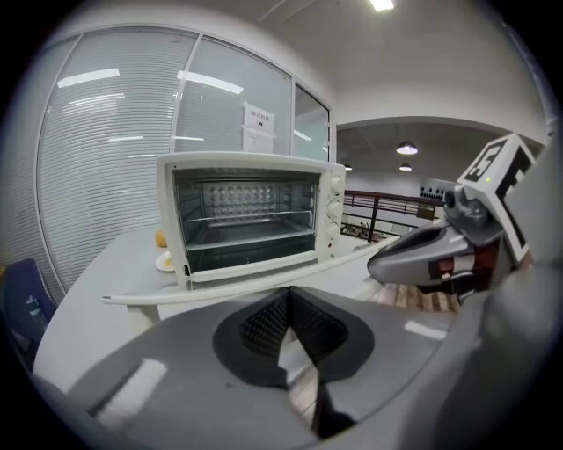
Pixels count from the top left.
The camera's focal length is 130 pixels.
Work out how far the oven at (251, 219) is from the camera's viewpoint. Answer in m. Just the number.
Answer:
0.483
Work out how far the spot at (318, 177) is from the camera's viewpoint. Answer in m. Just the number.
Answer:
0.308
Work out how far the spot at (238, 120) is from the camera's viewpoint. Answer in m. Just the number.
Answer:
0.874
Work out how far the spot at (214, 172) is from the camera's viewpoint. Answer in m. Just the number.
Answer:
0.233
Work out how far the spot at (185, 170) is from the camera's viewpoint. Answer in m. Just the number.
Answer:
0.195
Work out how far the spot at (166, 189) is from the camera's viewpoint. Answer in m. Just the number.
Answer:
0.178
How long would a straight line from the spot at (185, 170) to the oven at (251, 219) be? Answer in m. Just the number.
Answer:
0.304
